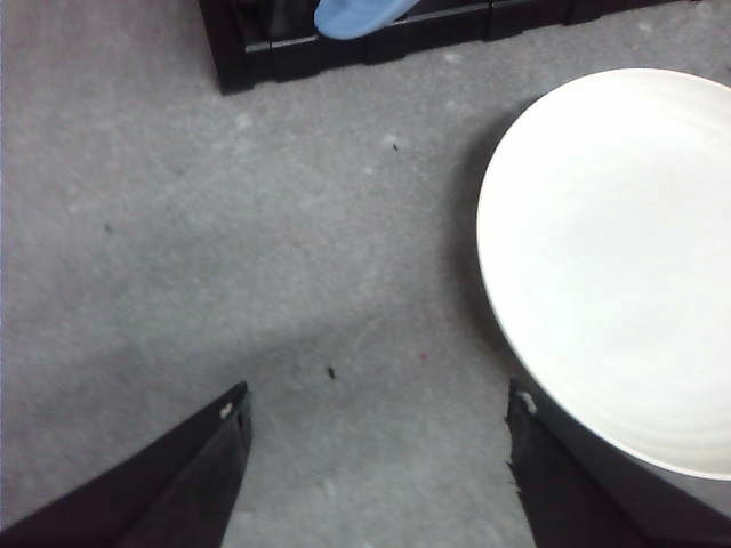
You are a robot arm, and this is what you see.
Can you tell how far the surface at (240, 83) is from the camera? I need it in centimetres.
27.4 centimetres.
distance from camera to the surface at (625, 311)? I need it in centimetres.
25.7 centimetres.
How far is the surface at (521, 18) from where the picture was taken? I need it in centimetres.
30.3 centimetres.
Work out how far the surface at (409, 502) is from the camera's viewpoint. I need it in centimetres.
22.3 centimetres.
